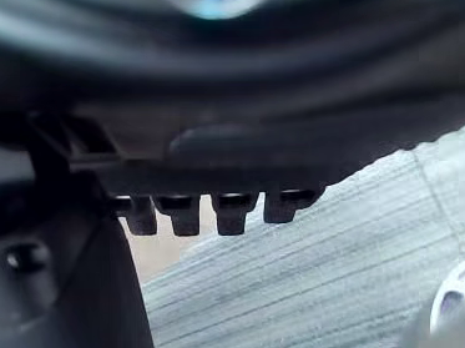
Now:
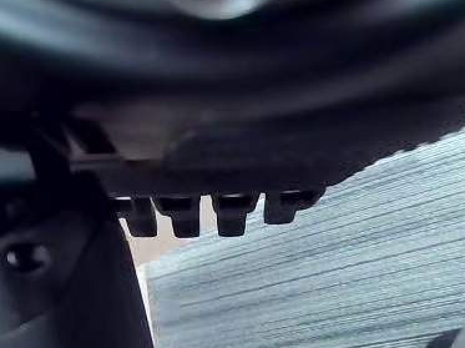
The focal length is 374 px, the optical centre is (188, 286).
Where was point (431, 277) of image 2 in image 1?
[348, 306]
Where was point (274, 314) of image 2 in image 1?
out of view
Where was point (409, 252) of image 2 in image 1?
[325, 284]
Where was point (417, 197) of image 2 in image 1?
[326, 232]
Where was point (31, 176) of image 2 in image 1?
on the gripper
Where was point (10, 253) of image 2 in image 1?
on the gripper
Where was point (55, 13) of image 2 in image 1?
on the gripper
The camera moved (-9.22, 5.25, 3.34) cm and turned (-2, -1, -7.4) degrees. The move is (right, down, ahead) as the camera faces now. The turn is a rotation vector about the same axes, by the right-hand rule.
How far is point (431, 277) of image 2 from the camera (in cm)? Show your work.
Match in image 1: (348, 306)
Lens distortion: small
Without the rotation = (348, 306) rotated by (2, 1, 7.4) degrees = (352, 314)
Shift in x = 352 - 431 = -79 px
Pixels from centre = 352 - 188 = 164 px
Depth = (focal length * move right - pixels from centre * move ahead) / shift = (374 * (-9.22) - 164 * 3.34) / (-79) = (-3448.28 - 547.76) / (-79) = -3996.04 / (-79) = 50.6 cm
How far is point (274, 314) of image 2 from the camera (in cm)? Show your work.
Match in image 1: out of view, so can't triangulate
Depth ~ 57.8 cm
